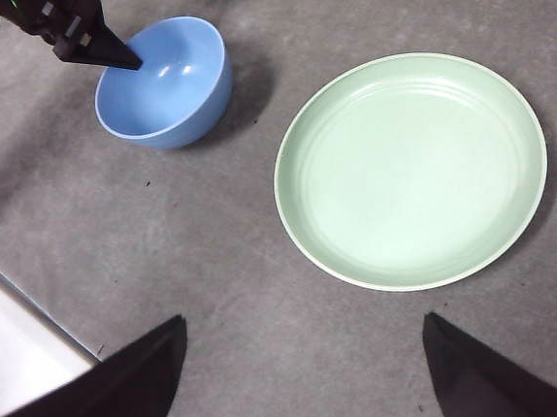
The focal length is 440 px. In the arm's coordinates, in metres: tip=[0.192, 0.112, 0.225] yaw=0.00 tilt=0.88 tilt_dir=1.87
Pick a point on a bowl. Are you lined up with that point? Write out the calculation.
Bowl: pixel (163, 81)
Going straight down, the gripper lands at: (404, 394)
Error right in the picture ≈ -0.213 m
Error up in the picture ≈ 0.305 m
Picture right, in the arm's axes = (cos(yaw), sin(yaw)) = (cos(0.00), sin(0.00)) = (1.000, 0.000)
Picture up, in the arm's axes = (-sin(yaw), cos(yaw)) = (0.000, 1.000)
Move = error right × picture right + error up × picture up = -0.213 × (1.000, 0.000) + 0.305 × (0.000, 1.000) = (-0.213, 0.305) m
Target = tip + move = (0.192, 0.112) + (-0.213, 0.305) = (-0.021, 0.417) m
Length of the move = √((-0.213)² + 0.305²) = 0.372 m
Lined up (within 0.02 m)? 0.372 ≥ 0.02, so no
